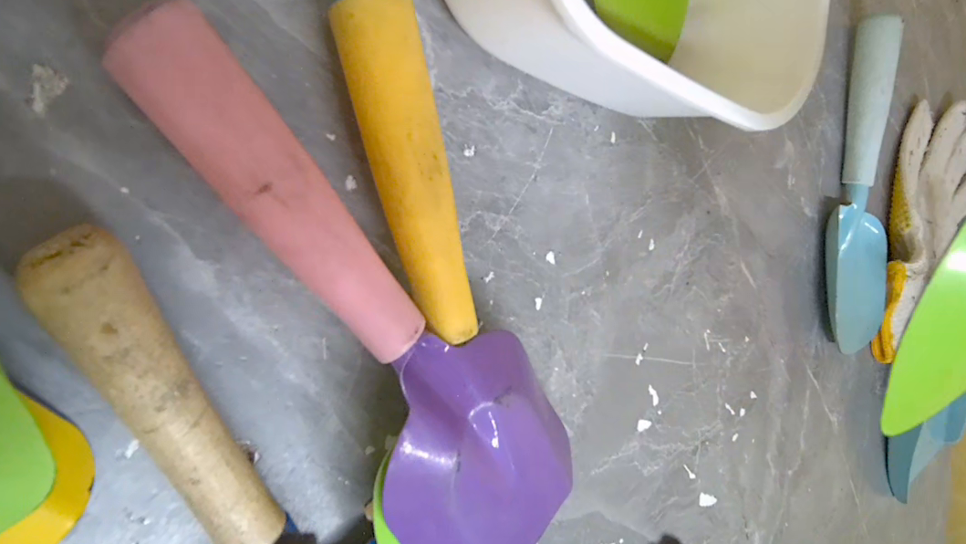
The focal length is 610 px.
Looking at the yellow handle @ 374,21 and the blue shovel @ 855,230, the camera sits closer to the yellow handle.
In reality, the pink handle @ 173,67 is 22 mm wide.
In this photo, of the pink handle @ 173,67 and the purple shovel @ 483,451, the more distant one is the purple shovel.
